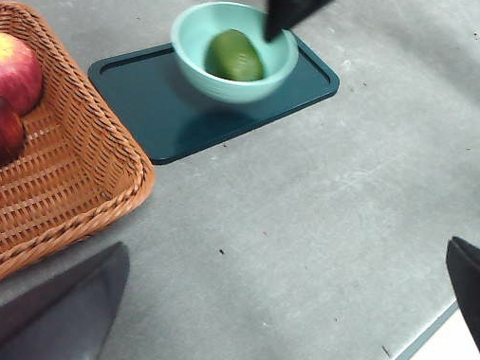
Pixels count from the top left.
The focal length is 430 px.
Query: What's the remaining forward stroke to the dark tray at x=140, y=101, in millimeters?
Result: About 356 mm, forward only.
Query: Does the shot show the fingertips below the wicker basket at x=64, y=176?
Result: Yes.
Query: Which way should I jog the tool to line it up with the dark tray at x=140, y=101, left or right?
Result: The dark tray at x=140, y=101? left.
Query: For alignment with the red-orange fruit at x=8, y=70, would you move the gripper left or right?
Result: Left, I think.
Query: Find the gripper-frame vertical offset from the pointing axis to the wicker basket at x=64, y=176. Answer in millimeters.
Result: You'd move 89 mm down.
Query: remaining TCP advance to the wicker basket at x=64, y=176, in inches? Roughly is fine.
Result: The wicker basket at x=64, y=176: 10 in.
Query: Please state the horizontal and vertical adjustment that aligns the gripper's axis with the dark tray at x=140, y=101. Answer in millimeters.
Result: To center the dark tray at x=140, y=101 on the tool axis, the gripper moves 165 mm to the left and 47 mm down.
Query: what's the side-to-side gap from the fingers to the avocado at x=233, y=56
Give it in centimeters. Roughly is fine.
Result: Probably 6 cm to the left.
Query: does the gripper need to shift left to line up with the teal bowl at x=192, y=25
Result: yes
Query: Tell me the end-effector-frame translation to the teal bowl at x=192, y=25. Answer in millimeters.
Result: It's 106 mm to the left, 33 mm up and 373 mm forward.
